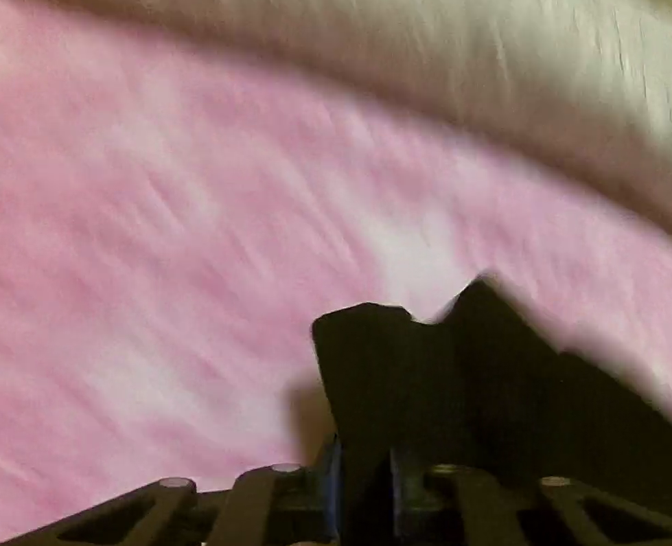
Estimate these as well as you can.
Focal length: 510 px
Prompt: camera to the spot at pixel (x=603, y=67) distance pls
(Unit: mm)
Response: 307 millimeters

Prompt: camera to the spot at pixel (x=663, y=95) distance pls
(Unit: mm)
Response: 306 millimeters

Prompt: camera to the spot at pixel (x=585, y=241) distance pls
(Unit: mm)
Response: 309 millimeters

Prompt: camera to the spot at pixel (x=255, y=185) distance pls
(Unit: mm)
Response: 283 millimeters

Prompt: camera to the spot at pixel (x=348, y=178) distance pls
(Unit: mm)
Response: 299 millimeters

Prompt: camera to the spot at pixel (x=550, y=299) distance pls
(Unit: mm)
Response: 273 millimeters

